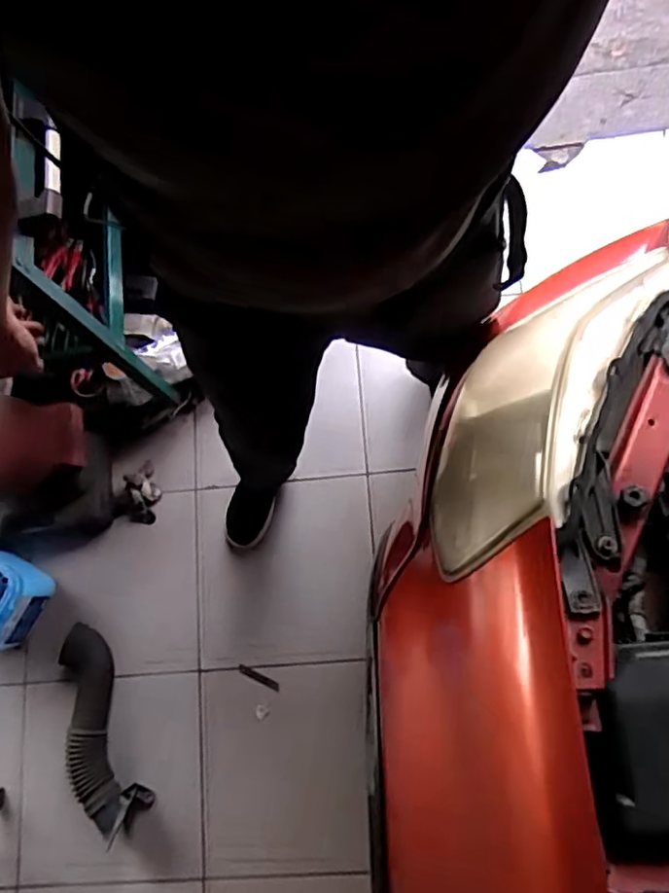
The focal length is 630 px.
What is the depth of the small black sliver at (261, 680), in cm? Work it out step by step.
Endpoints: (238, 666), (279, 689)
Actual size: about 10.2 cm
Size in pixels = sqrt((279 - 238)^2 + (689 - 666)^2) = 47 px
Depth = focal length * actual size / size in pixels = 630 * 10.2 / 47 = 136.7 cm
